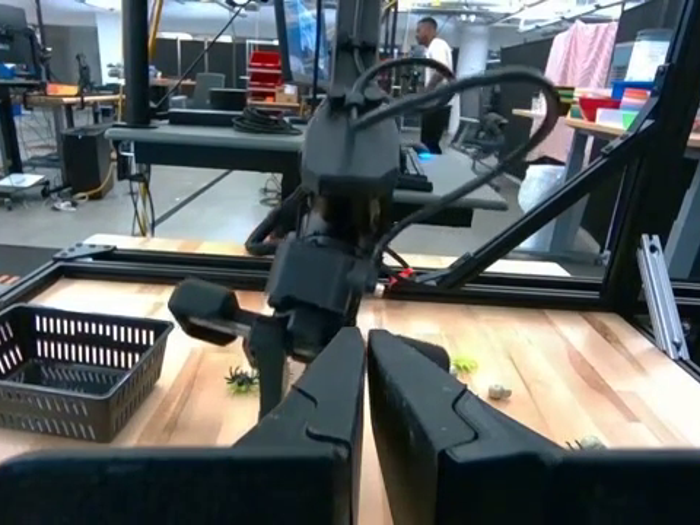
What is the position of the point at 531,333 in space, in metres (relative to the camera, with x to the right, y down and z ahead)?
(0.207, 0.081, 0.552)

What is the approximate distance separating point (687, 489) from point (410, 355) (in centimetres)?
5.5

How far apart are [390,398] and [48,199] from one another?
4384mm

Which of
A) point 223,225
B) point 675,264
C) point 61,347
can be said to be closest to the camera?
point 61,347

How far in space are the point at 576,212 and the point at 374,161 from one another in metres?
3.149

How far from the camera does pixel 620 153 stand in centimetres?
54.9

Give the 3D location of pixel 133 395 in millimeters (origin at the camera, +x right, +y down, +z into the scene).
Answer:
(-167, 103, 353)

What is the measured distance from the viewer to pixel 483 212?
954 millimetres

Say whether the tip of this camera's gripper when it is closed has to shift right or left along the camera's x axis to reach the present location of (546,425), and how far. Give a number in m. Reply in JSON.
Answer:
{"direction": "right", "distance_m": 0.158}

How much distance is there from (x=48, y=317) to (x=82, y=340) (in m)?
0.038

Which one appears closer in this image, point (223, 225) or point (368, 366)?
point (368, 366)

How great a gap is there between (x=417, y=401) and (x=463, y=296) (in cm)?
55.6

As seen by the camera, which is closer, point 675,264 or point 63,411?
point 63,411

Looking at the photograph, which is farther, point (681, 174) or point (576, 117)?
point (576, 117)

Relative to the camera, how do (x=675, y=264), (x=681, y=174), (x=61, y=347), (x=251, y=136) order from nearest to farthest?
(x=61, y=347)
(x=681, y=174)
(x=251, y=136)
(x=675, y=264)

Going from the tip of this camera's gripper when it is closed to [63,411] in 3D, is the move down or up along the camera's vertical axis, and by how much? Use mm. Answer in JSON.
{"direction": "down", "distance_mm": 84}

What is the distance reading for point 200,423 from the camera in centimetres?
36.4

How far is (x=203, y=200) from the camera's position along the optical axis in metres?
3.859

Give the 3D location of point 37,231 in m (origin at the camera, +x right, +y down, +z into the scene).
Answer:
(-2.112, -0.212, 3.051)

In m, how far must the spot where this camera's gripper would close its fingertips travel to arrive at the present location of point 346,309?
0.184

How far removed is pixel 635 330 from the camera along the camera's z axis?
582 millimetres

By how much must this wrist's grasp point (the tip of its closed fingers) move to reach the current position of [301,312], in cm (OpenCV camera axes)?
(-3.5, 1.1, 18.3)

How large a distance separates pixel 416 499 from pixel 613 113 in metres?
2.492

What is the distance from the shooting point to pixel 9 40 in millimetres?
3252

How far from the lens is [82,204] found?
363.9cm

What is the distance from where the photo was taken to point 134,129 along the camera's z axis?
918 millimetres

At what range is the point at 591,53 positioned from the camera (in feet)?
11.638
